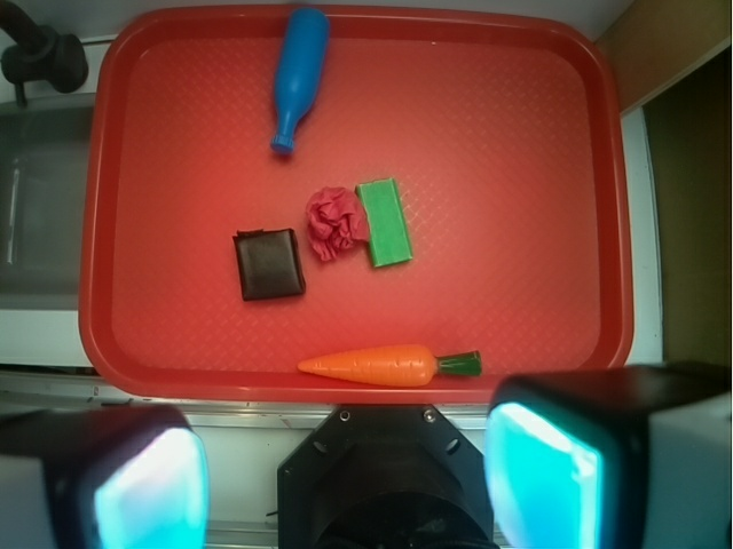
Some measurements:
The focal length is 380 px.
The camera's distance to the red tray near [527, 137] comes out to 29 centimetres.
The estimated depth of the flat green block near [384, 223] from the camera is 27 centimetres.
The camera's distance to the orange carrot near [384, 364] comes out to 26 centimetres.
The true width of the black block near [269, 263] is 4 centimetres.
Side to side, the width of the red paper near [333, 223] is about 4 centimetres.
